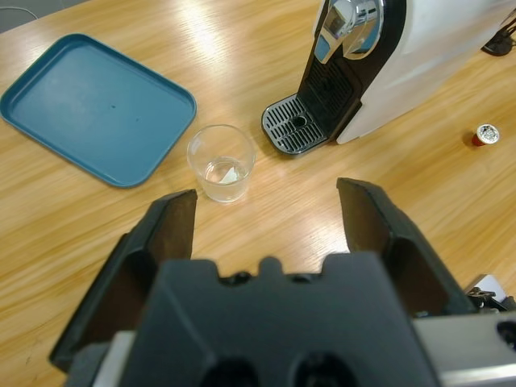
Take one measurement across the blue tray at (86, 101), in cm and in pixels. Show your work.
Physical size ~ 17.2 cm
Opposite edges: (67, 158), (127, 57)
Size in pixels = sqrt((127 - 67)**2 + (158 - 57)**2) = 117 px
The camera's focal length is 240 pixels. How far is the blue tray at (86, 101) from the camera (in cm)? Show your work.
Depth = focal length * physical size / size in pixels = 240 * 17.2 / 117 = 35.3 cm
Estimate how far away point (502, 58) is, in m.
0.461
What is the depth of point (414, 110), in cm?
40.1
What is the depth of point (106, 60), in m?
0.354
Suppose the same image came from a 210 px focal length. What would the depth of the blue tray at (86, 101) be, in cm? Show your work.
Depth = focal length * physical size / size in pixels = 210 * 17.2 / 117 = 30.9 cm
